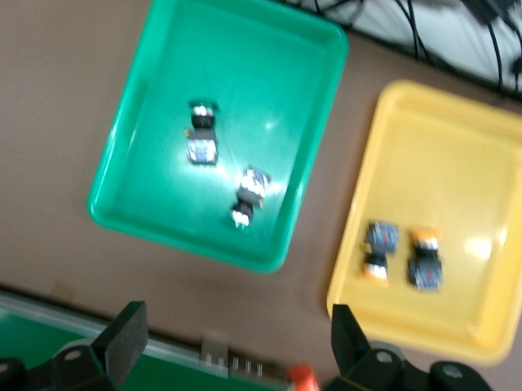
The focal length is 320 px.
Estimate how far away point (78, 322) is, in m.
0.346
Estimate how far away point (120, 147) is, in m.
0.394
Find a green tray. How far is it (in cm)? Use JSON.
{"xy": [265, 59], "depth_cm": 42.1}
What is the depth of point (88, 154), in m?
0.403
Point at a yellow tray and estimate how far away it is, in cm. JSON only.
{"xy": [441, 169], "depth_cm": 44.4}
